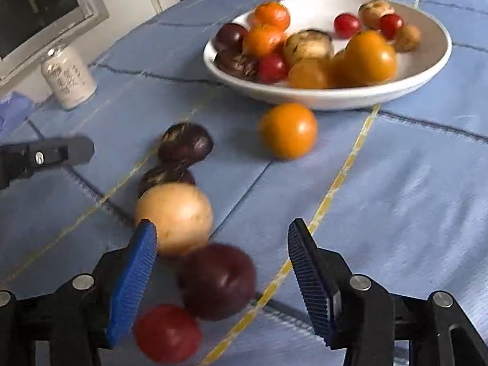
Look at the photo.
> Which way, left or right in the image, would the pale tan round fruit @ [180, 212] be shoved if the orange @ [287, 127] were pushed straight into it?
left
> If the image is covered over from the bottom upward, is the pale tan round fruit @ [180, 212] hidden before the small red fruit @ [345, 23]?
yes
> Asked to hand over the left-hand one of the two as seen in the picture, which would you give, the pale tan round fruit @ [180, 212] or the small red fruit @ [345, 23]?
the pale tan round fruit
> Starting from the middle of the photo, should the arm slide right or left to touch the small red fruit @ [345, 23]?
right
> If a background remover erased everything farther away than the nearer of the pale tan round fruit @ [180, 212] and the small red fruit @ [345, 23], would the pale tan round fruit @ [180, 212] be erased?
no
